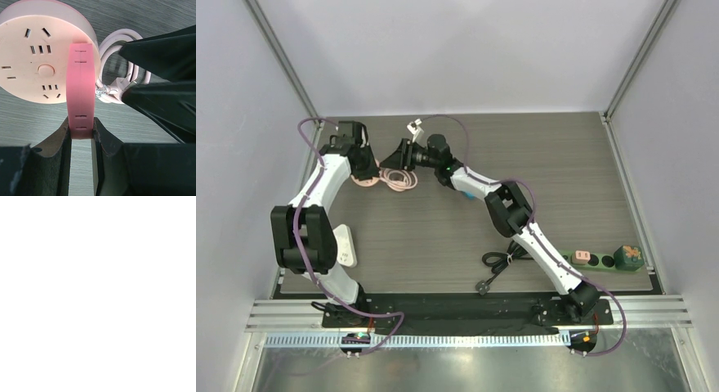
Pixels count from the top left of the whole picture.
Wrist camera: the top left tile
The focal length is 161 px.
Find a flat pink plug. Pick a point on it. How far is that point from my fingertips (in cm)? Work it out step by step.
Where the fingertips would meet: at (83, 118), depth ≈ 14.9 cm
Flat pink plug: at (81, 86), depth ≈ 9.9 cm
Forward = object depth − fingertip depth = 9.9 − 14.9 = -5.0 cm
Right of the fingertips ≈ 0.0 cm
Down from the fingertips ≈ -2.6 cm
Straight-line distance = √(forward² + right² + down²) = √((-5.0)² + 0.0² + (-2.6)²) = 5.6 cm
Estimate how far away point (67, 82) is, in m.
0.100
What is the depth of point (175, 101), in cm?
10.7
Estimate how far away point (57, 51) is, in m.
0.130
